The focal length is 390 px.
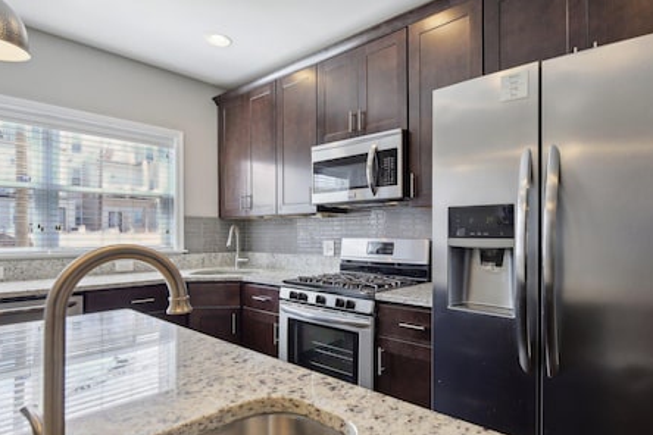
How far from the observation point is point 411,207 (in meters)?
2.76

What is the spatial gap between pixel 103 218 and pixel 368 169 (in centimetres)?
229

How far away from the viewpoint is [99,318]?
5.35ft

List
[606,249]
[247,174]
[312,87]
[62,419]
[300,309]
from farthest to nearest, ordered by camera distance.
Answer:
[247,174], [312,87], [300,309], [606,249], [62,419]

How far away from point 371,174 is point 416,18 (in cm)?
97

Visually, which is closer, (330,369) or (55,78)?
(330,369)

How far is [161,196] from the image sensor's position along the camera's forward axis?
12.2 ft

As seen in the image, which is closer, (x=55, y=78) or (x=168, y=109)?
(x=55, y=78)

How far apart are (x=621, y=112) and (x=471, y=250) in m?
0.72

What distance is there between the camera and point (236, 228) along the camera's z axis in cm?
401

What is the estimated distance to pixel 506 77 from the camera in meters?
1.43

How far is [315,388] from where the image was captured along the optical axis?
834 mm

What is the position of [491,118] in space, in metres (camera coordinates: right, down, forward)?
(0.63, -0.38, 1.46)

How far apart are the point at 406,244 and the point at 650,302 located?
66.1 inches

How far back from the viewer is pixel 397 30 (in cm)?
251

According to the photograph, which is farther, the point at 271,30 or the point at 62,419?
the point at 271,30

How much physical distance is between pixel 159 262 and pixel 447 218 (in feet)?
4.17

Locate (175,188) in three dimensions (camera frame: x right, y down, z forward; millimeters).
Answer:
(-1339, -246, 3760)

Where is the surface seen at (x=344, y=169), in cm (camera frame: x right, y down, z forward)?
(14, -32, 270)

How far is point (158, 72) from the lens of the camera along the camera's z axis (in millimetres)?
3663

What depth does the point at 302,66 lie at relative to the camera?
312cm

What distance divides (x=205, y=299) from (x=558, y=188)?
8.50 ft

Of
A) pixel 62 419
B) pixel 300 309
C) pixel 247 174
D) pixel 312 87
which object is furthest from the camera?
pixel 247 174
